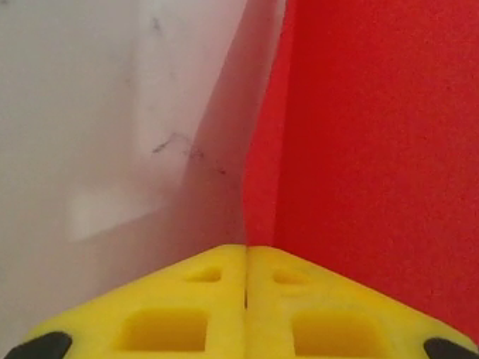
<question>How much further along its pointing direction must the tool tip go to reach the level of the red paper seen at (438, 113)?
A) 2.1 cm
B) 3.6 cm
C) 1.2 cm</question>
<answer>B</answer>
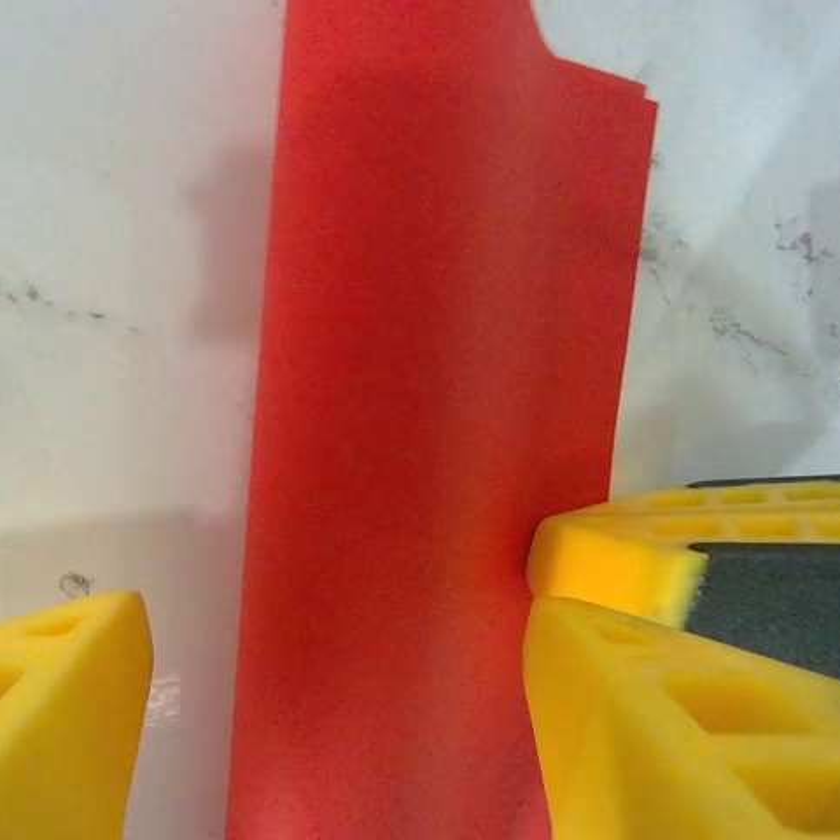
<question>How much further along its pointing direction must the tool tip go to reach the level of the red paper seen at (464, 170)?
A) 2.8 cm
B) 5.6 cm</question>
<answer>B</answer>
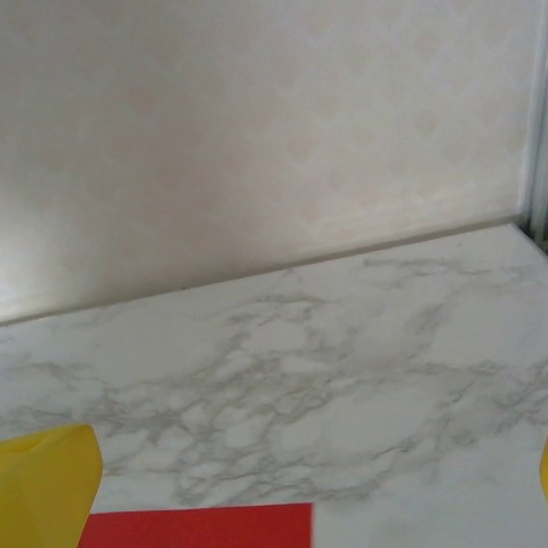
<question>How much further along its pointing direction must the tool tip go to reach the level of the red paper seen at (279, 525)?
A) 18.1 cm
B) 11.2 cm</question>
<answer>B</answer>
